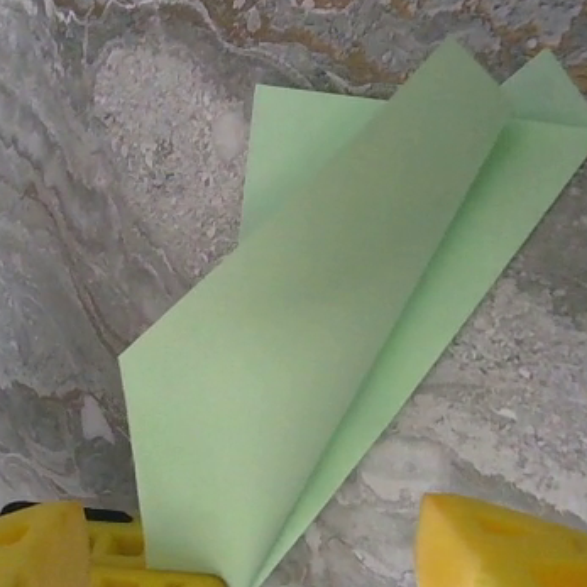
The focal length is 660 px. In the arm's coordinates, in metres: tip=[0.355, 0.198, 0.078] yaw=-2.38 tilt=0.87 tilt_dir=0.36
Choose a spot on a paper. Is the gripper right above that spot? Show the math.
Paper: pixel (329, 330)
Going straight down, the gripper lands at: (470, 422)
Offset right in the picture ≈ -0.022 m
Offset up in the picture ≈ 0.019 m
Picture right, in the arm's axes = (cos(yaw), sin(yaw)) = (cos(-2.38), sin(-2.38)) = (-0.724, -0.690)
Picture up, in the arm's axes = (-sin(yaw), cos(yaw)) = (0.690, -0.724)
Move = offset right * picture right + offset up * picture up = -0.022 * (-0.724, -0.690) + 0.019 * (0.690, -0.724) = (0.029, 0.001) m
Target = tip + move = (0.355, 0.198) + (0.029, 0.001) = (0.384, 0.199) m
Length of the move = sqrt(0.029^2 + 0.001^2) = 0.029 m
Lined up (within 0.02 m)? 0.029 >= 0.02, so no
